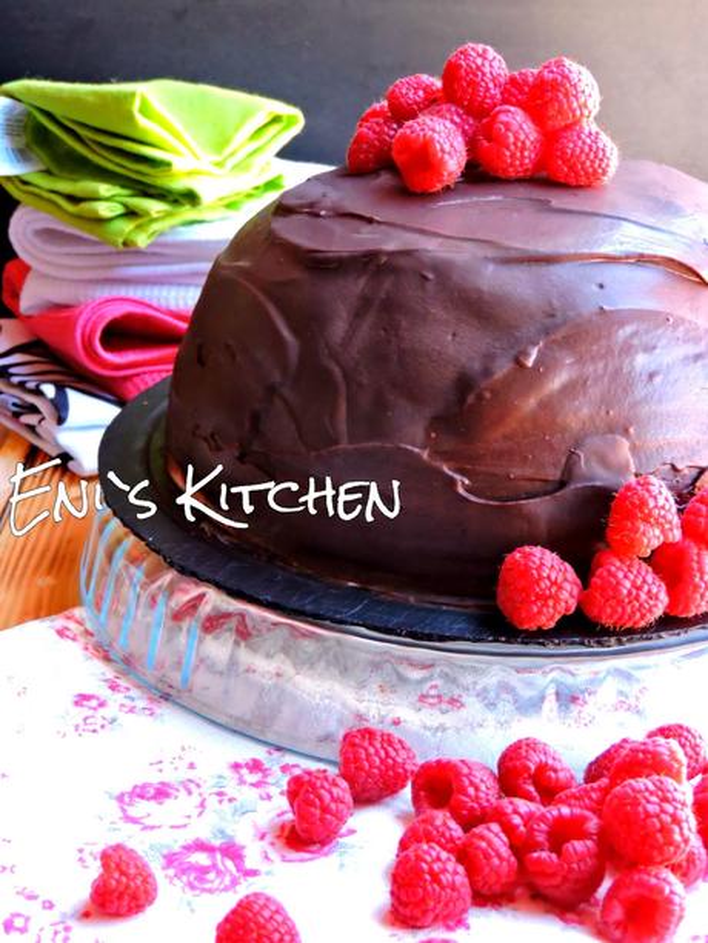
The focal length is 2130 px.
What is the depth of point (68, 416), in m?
0.784
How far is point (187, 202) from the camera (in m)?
0.802
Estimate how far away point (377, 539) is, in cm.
58.4
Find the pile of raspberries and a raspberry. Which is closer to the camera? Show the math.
Pile of raspberries: at (488, 123), depth ≈ 60.4 cm
Raspberry: at (564, 854), depth ≈ 52.1 cm
Comparison: 52.1 < 60.4
Answer: raspberry
